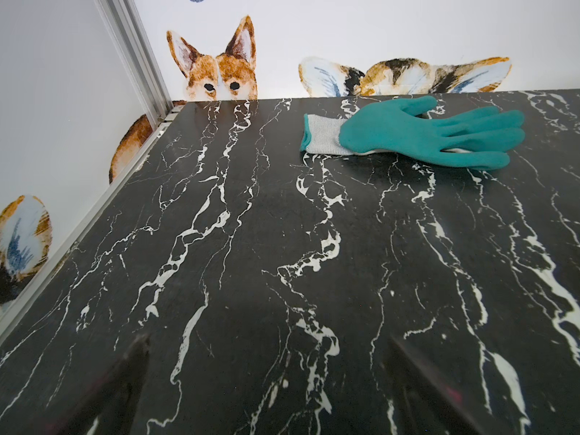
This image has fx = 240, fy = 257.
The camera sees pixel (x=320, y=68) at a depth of 15 in.
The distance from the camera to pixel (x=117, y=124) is 14 in.
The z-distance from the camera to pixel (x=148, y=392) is 6 in.
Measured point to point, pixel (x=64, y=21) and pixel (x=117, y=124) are 5 in apart.
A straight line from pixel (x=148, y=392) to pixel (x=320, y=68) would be 17 in long.
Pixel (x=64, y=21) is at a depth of 11 in.
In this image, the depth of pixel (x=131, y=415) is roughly 3 in.
